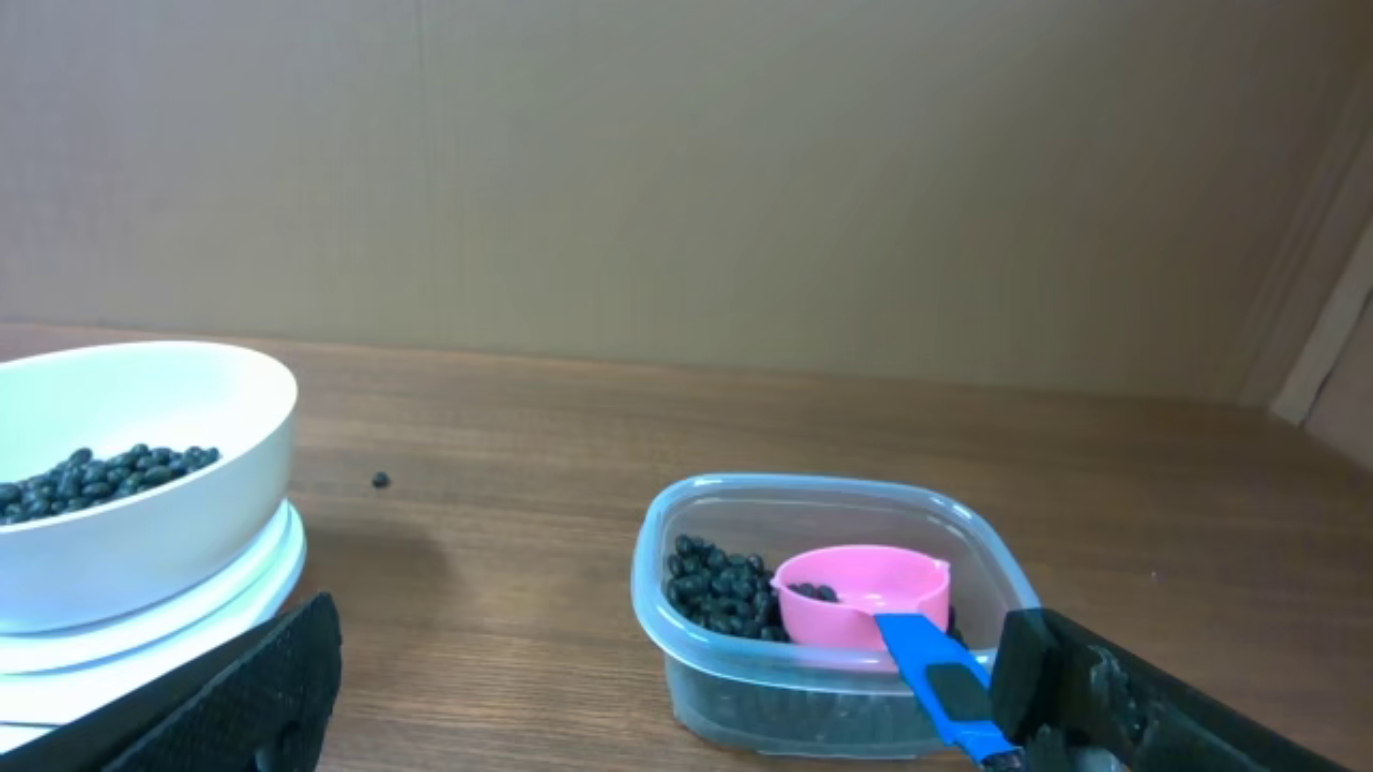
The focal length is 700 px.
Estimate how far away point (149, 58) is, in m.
0.541
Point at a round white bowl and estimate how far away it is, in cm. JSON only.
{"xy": [179, 395], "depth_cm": 36.9}
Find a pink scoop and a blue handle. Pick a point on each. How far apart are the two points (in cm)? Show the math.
Pink scoop: pixel (889, 580), depth ≈ 32.7 cm
Blue handle: pixel (923, 646), depth ≈ 23.5 cm
Difference across the image ≈ 1.6 cm
Depth difference = 32.7 - 23.5 = 9.2 cm
Distance = √(difference across the image² + depth difference²) = √(1.6² + 9.2²) = 9.3 cm
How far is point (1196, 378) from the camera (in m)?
0.637
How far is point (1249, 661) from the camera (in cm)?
35.2
